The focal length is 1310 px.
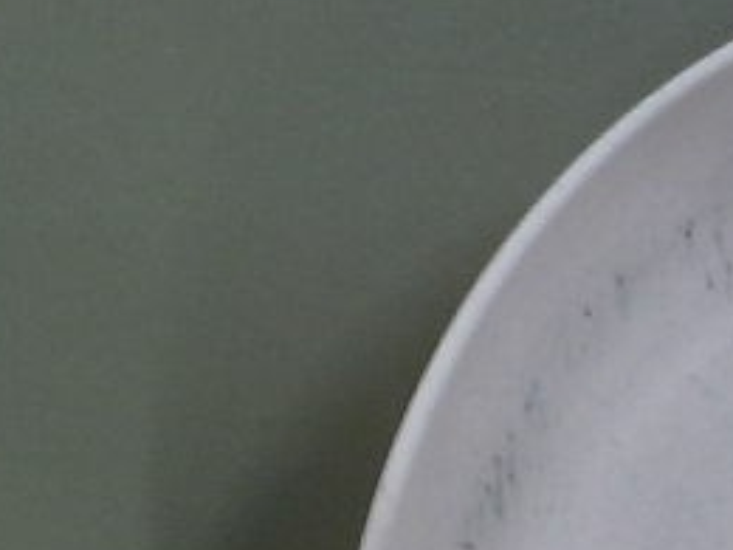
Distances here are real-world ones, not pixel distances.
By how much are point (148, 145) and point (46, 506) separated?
5.4cm

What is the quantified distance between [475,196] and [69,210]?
0.061 m

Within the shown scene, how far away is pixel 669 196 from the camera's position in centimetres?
18.3

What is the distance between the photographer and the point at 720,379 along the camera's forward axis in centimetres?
19.6

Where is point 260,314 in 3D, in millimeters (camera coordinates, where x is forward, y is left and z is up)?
(191, 15, -6)

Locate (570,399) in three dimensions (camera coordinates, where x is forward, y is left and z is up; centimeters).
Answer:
(18.5, -2.8, -1.7)

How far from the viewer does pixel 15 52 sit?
186 mm

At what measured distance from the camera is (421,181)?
0.654 ft

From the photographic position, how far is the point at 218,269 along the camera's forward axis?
190 millimetres

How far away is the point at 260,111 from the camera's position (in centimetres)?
19.4

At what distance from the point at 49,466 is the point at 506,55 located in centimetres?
9.3

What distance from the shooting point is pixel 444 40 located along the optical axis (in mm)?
202

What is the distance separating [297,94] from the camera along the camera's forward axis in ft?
0.643

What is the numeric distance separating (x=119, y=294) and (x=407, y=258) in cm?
4.3

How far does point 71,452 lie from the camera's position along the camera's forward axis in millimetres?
183

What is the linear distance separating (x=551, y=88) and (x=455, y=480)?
0.223ft

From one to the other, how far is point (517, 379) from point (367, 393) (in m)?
0.027

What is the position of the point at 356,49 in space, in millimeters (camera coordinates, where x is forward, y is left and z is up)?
(199, 2, 34)
